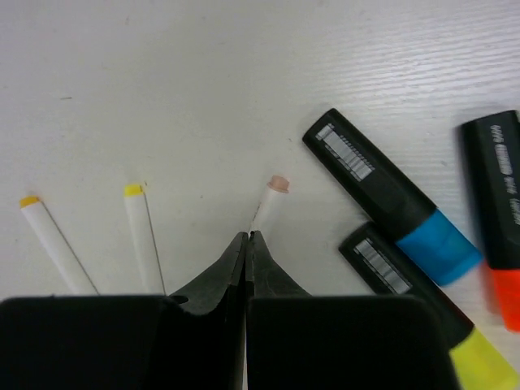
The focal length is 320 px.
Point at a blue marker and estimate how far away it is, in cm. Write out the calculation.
Position in the image: (398, 206)
Edge pixels: (314, 123), (464, 273)
Span in the image = √((464 − 314)² + (273 − 123)²) = 212 px
Physical span ≈ 10.3 cm
Distance = focal length × physical span ÷ span in the image = 320 × 10.3 ÷ 212 = 15.5 cm
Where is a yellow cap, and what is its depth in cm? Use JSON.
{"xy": [483, 369], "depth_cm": 15.6}
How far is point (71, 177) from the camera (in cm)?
21.8
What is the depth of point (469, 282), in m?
0.17
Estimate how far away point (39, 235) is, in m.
0.22
